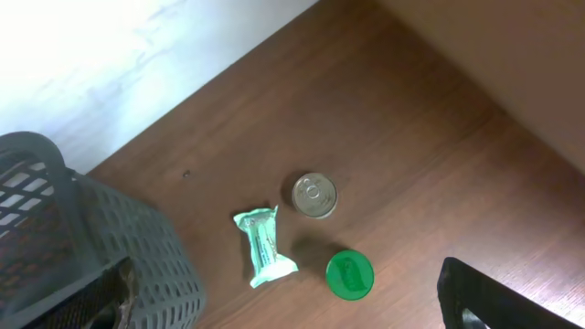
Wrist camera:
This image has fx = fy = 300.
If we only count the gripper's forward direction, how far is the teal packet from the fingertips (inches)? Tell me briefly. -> 11.0 inches in the pointing direction.
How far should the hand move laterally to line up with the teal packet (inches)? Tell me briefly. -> 0.9 inches to the left, roughly.
